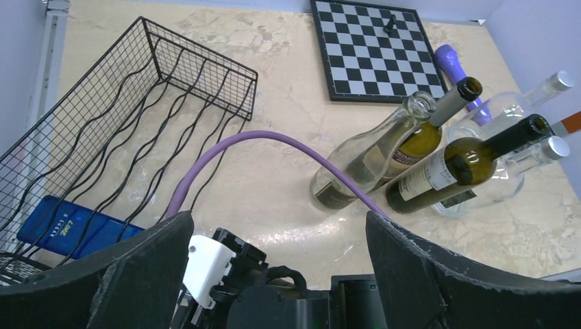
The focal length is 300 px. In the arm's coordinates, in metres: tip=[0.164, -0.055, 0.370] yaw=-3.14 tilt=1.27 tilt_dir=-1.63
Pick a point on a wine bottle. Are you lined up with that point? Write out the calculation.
Wine bottle: at (420, 144)
Spot straight below the gripper: (248, 261)
Gap right in the picture ≈ 0.228 m
Gap up in the picture ≈ 0.162 m
Picture right, in the arm's axes = (cos(yaw), sin(yaw)) = (cos(-3.14), sin(-3.14)) = (-1.000, -0.002)
Picture up, in the arm's axes = (-sin(yaw), cos(yaw)) = (0.002, -1.000)
Move = gap right * picture right + gap up * picture up = 0.228 * (-1.000, -0.002) + 0.162 * (0.002, -1.000) = (-0.228, -0.162) m
Goal = tip + move = (0.164, -0.055) + (-0.228, -0.162) = (-0.064, -0.217) m
Distance to move = sqrt((-0.228)^2 + (-0.162)^2) = 0.280 m
Lined up (within 0.02 m)? 0.280 >= 0.02, so no
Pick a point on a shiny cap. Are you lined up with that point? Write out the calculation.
Shiny cap: at (555, 150)
Spot straight below the gripper: (248, 261)
Gap right in the picture ≈ 0.404 m
Gap up in the picture ≈ 0.148 m
Picture right, in the arm's axes = (cos(yaw), sin(yaw)) = (cos(-3.14), sin(-3.14)) = (-1.000, -0.002)
Picture up, in the arm's axes = (-sin(yaw), cos(yaw)) = (0.002, -1.000)
Move = gap right * picture right + gap up * picture up = 0.404 * (-1.000, -0.002) + 0.148 * (0.002, -1.000) = (-0.404, -0.149) m
Goal = tip + move = (0.164, -0.055) + (-0.404, -0.149) = (-0.240, -0.204) m
Distance to move = sqrt((-0.404)^2 + (-0.149)^2) = 0.431 m
Lined up (within 0.02 m)? 0.431 >= 0.02, so no
